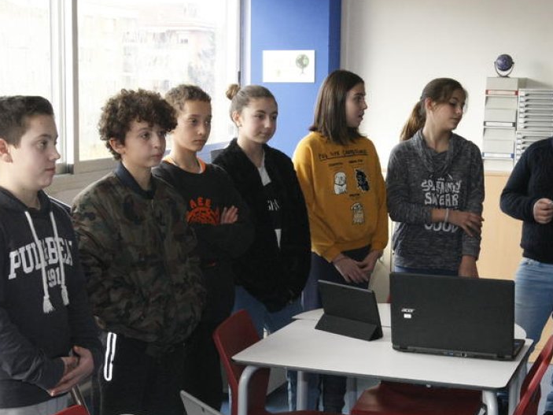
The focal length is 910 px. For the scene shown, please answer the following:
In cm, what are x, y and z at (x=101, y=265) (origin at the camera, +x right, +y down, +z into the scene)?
(-52, 17, 272)

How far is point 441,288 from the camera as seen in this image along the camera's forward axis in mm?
2687

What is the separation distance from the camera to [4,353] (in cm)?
225

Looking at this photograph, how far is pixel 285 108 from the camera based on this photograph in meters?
5.85

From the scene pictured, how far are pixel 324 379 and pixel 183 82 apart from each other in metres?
2.17

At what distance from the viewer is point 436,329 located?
2.77 metres

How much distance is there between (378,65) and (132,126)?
332 centimetres

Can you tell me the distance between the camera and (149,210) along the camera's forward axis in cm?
279

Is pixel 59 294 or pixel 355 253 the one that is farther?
pixel 355 253

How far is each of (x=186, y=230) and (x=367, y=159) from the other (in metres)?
1.21

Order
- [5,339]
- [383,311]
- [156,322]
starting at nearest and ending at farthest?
[5,339], [156,322], [383,311]

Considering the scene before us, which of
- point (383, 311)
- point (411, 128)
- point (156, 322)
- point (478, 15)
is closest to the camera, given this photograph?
point (156, 322)

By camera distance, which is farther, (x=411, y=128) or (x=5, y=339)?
(x=411, y=128)

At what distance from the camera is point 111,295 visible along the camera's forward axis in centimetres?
269

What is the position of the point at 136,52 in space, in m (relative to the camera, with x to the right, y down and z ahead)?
(-0.72, -0.80, 4.72)

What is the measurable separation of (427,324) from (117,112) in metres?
1.16

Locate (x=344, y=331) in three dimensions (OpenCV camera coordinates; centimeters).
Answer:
(23, 41, 304)

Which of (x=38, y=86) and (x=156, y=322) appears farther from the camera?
(x=38, y=86)

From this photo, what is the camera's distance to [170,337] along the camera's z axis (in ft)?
9.12

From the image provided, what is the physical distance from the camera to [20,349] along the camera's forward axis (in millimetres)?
2258

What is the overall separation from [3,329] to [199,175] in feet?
3.71

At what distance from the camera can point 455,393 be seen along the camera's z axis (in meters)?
3.28

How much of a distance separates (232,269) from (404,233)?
892 mm
